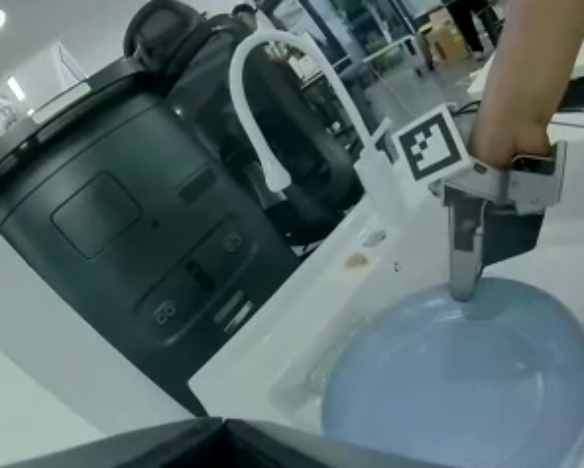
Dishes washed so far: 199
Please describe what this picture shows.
A hand-held gripper with a black-and-white square marker grasps the edge of a round blue dish at a white sink, with a large dark bin-like container and a black chair nearby.
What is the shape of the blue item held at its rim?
The blue item is round.
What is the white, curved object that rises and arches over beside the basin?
A faucet
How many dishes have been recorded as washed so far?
A total of 199 dishes have been recorded as washed so far.
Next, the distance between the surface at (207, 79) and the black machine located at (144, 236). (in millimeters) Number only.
479
